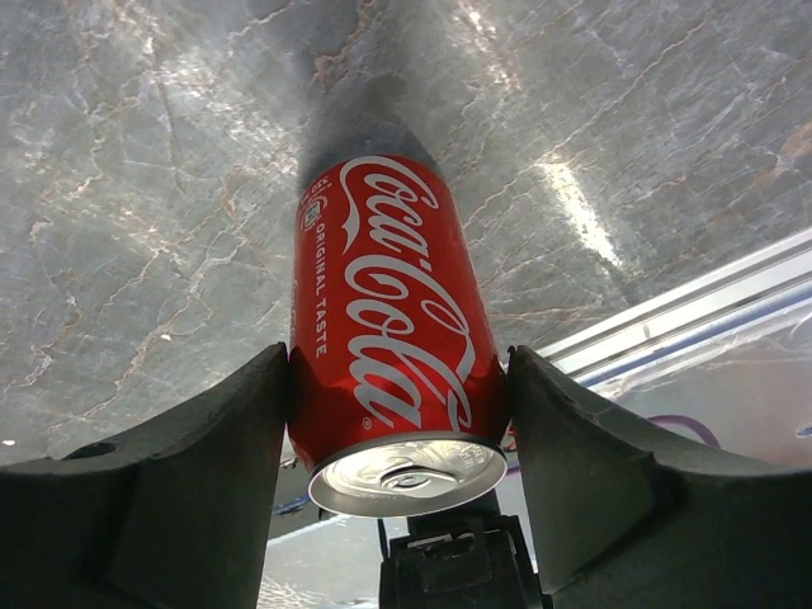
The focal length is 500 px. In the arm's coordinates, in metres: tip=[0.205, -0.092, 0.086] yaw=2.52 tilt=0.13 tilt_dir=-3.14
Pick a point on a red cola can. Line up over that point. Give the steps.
Red cola can: at (399, 419)
Going straight down, the gripper lands at: (380, 203)
Offset right in the image ≈ -0.003 m
Offset up in the image ≈ 0.021 m, after correcting for the viewing angle (in raw pixels, the point is below the landing spot)
Image right, in the arm's axes = (cos(yaw), sin(yaw)) = (cos(2.52), sin(2.52)) = (-0.813, 0.582)
Image up, in the arm's axes = (-sin(yaw), cos(yaw)) = (-0.582, -0.813)
Move = offset right × image right + offset up × image up = -0.003 × (-0.813, 0.582) + 0.021 × (-0.582, -0.813) = (-0.010, -0.019) m
Target = tip + move = (0.205, -0.092) + (-0.010, -0.019) = (0.195, -0.111) m
Length of the move = √((-0.010)² + (-0.019)²) = 0.021 m
Lined up before the move (within 0.02 m)? 0.021 ≥ 0.02, so no
